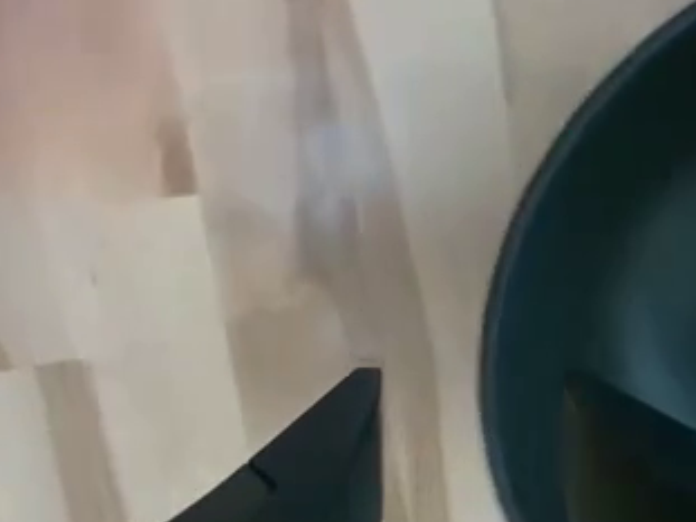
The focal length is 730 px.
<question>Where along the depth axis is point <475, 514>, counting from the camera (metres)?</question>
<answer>Its depth is about 0.211 metres.</answer>
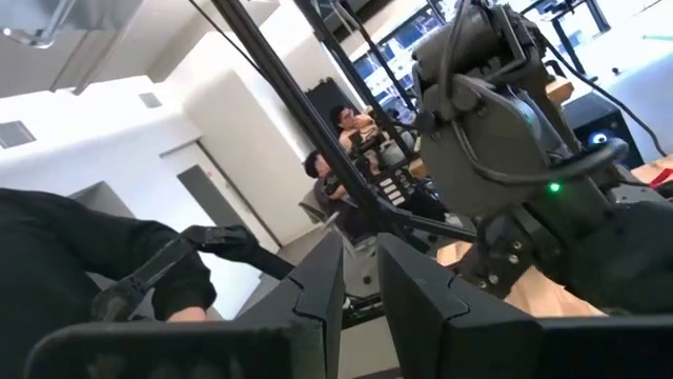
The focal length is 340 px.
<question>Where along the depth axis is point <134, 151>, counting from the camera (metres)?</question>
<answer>Its depth is about 4.025 metres.</answer>
